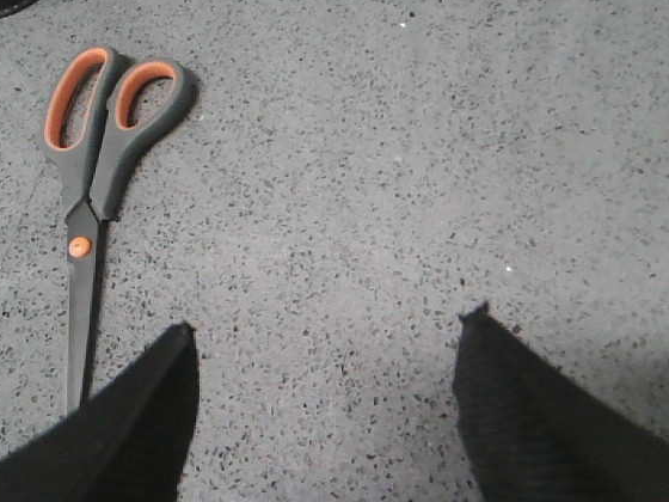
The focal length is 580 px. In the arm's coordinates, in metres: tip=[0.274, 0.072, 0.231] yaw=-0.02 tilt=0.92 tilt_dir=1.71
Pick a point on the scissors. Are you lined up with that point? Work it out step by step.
Scissors: at (96, 164)
Spot straight below the gripper: (400, 450)
Offset right in the picture ≈ -0.138 m
Offset up in the picture ≈ 0.139 m
Picture right, in the arm's axes = (cos(yaw), sin(yaw)) = (cos(-0.02), sin(-0.02)) = (1.000, -0.020)
Picture up, in the arm's axes = (-sin(yaw), cos(yaw)) = (0.020, 1.000)
Move = offset right * picture right + offset up * picture up = -0.138 * (1.000, -0.020) + 0.139 * (0.020, 1.000) = (-0.135, 0.142) m
New position = tip + move = (0.274, 0.072) + (-0.135, 0.142) = (0.139, 0.214) m
Distance to move = sqrt((-0.135)^2 + 0.142^2) = 0.196 m
Lined up (within 0.02 m)? 0.196 >= 0.02, so no
